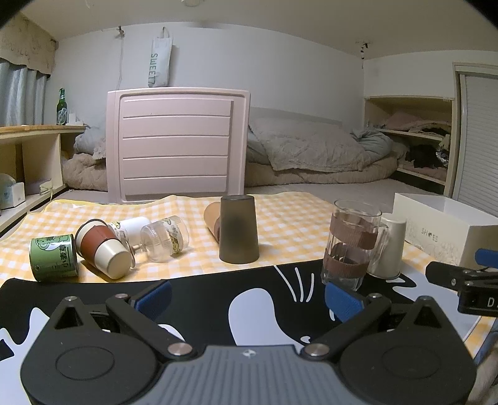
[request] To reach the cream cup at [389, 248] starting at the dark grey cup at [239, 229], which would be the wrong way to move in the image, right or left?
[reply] Left.
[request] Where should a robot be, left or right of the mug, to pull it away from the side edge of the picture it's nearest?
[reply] Left.
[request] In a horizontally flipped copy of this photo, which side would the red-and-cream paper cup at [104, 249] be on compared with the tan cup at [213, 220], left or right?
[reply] Right.
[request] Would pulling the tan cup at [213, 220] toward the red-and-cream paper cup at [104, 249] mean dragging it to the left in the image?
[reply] Yes.
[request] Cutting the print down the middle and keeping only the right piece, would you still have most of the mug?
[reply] Yes.
